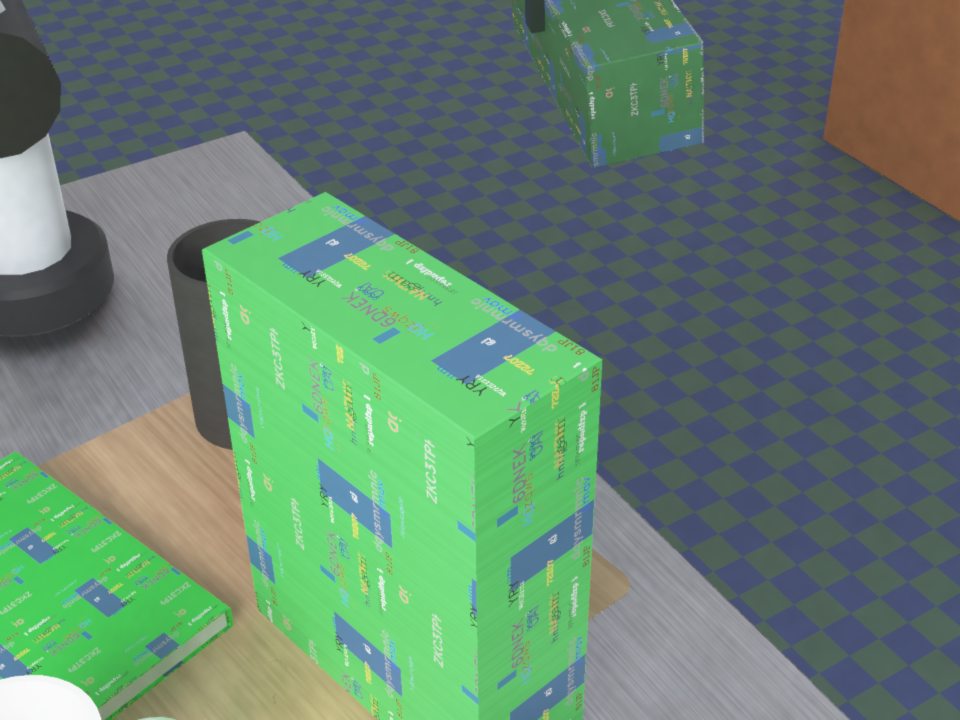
What distance separates the box at (x=621, y=74) from the spot at (x=23, y=458)? Roughly is fine. -> 0.43 m
what is distance of the box at (x=621, y=74) to the camera
Roughly is fine. -> 0.91 m
From this vantage point, how far off is the spot at (x=23, y=458)? Roughly is fine. -> 0.80 m
The spot at (x=148, y=194) and the spot at (x=384, y=538): which of them is farther from the lens? -> The spot at (x=148, y=194)
Quick one: how much further out is the spot at (x=43, y=588) than the spot at (x=553, y=513)? Roughly is fine. -> 0.16 m
What is the direct line distance between the spot at (x=43, y=588) and the spot at (x=148, y=194)? Roughly is fine. -> 0.40 m
The spot at (x=130, y=646) — depth? Roughly is fine. -> 0.69 m
Say the depth of the spot at (x=929, y=292). Roughly is fine. -> 2.46 m
